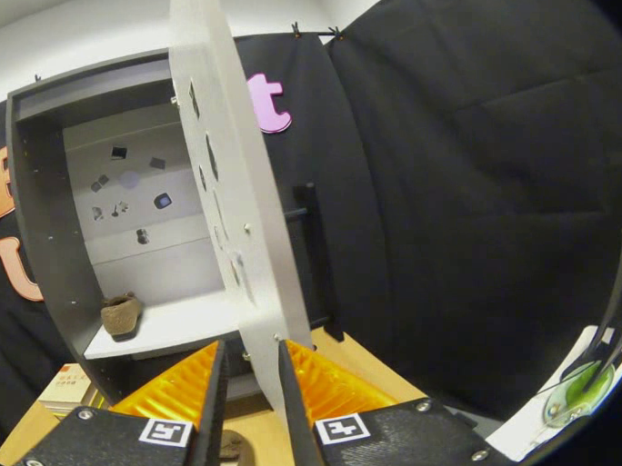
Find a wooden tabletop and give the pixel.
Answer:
(367, 376)

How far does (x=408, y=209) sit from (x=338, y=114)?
1.531 feet

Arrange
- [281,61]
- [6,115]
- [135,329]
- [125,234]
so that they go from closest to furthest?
[6,115] < [135,329] < [125,234] < [281,61]

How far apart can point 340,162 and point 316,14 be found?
1.301m

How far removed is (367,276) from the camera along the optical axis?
109.4 centimetres

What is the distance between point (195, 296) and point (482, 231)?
0.880m

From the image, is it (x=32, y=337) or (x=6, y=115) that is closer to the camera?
(x=6, y=115)

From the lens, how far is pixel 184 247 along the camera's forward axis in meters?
0.724

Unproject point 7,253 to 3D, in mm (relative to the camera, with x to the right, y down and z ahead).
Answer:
(-1014, 104, 617)

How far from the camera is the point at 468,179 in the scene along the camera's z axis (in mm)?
836

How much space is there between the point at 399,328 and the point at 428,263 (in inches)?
14.43

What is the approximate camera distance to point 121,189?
65.0 cm

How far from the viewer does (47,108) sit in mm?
345

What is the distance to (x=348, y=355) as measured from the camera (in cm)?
77.3

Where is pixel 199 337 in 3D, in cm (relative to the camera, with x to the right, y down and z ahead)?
(-19.7, 22.8, 49.6)

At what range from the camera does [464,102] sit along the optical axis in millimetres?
753

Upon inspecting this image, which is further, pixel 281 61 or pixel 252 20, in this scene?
pixel 252 20

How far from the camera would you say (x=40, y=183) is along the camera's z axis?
1.330 feet
